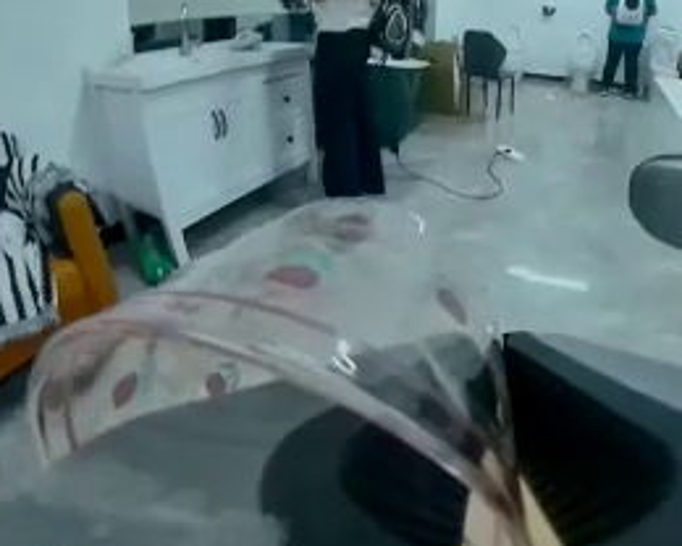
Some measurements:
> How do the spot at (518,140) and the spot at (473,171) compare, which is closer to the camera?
spot at (473,171)
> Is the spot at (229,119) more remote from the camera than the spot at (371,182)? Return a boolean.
False
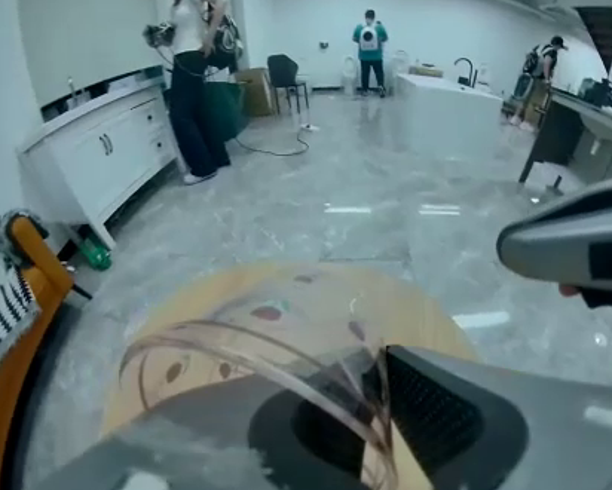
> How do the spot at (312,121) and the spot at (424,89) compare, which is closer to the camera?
spot at (424,89)
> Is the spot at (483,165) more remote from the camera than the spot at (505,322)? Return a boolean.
True
